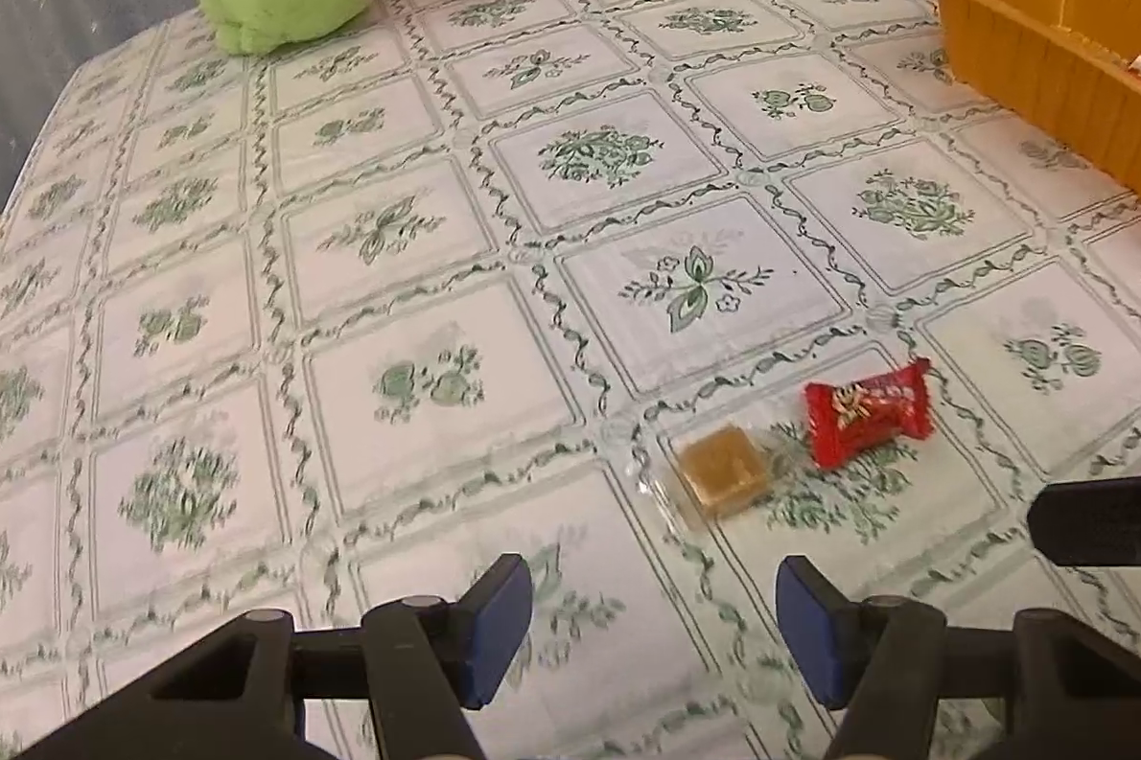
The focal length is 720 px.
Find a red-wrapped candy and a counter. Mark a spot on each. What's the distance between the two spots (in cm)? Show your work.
Red-wrapped candy: at (866, 413), depth ≈ 20.2 cm
Counter: at (442, 103), depth ≈ 32.7 cm
Gap across the image ≈ 22.6 cm
Depth gap = 32.7 - 20.2 = 12.5 cm
Total distance = √(gap across the image² + depth gap²) = √(22.6² + 12.5²) = 25.8 cm
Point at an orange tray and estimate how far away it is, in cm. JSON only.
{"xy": [1058, 76], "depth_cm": 27.3}
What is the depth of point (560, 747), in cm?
16.6
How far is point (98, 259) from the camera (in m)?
0.278
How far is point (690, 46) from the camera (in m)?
0.349
